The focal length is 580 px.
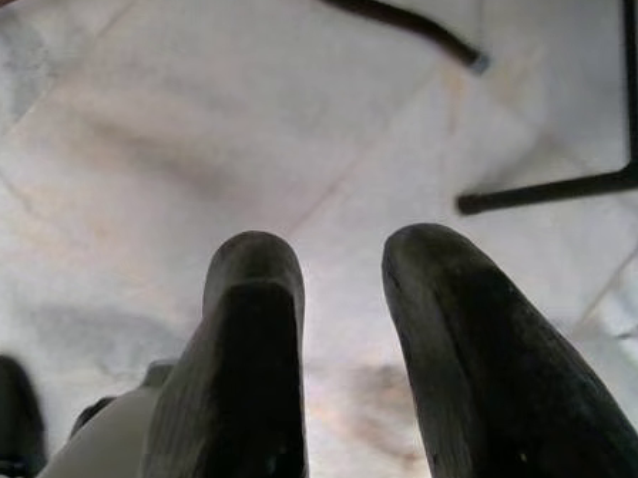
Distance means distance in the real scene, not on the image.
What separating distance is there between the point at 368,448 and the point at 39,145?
51.0 centimetres

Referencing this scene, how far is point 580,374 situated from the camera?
0.210 feet

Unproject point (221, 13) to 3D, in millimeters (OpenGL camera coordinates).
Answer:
(-115, 265, -668)

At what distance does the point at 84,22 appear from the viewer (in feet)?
2.13

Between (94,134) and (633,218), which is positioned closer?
(94,134)

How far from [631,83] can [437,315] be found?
56.9 cm

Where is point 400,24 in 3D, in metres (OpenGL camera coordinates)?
(0.083, 0.217, -0.588)

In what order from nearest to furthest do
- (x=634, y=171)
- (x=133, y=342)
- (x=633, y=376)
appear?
(x=634, y=171)
(x=133, y=342)
(x=633, y=376)

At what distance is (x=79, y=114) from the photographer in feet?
2.10

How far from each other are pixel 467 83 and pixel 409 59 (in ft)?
0.25

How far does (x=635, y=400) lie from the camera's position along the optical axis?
70.0 centimetres

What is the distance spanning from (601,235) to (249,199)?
0.42 meters

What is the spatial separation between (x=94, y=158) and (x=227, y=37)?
0.685ft

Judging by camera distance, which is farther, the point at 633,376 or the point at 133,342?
the point at 633,376

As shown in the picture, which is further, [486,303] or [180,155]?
[180,155]

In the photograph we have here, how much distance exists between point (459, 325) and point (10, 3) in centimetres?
74.5

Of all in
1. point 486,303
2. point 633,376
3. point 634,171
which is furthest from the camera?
point 633,376

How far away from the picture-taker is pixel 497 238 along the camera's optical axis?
68.7cm

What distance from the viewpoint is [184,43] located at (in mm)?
660

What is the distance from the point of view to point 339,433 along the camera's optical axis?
64.9 centimetres

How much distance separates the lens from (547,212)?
699mm

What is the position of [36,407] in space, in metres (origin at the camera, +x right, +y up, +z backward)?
(-0.310, -0.185, -0.604)

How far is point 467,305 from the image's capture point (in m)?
0.07
